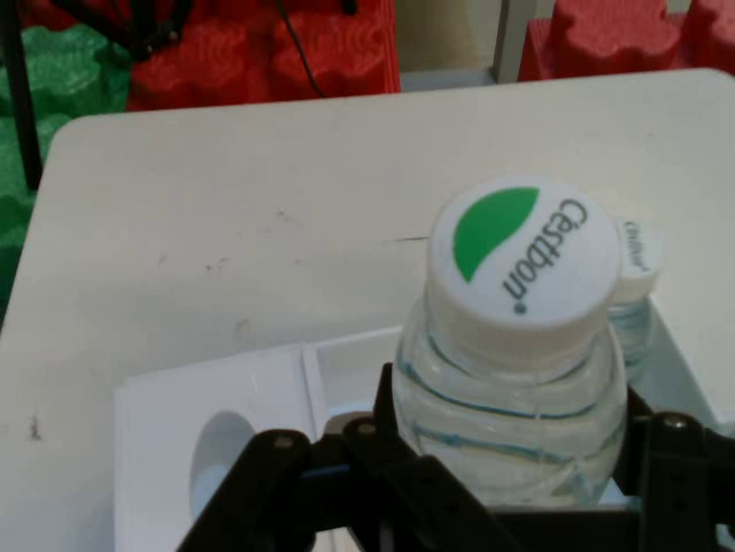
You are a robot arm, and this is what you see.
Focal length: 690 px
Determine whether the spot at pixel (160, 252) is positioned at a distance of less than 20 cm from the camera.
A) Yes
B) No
B
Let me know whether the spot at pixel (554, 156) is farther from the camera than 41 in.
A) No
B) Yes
A
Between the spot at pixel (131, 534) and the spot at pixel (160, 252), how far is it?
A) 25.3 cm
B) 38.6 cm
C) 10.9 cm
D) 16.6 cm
A
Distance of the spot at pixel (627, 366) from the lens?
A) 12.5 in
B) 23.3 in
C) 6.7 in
A
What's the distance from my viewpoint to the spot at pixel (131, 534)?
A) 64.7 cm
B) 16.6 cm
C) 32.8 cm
C
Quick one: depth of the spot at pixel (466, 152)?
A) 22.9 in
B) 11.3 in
A
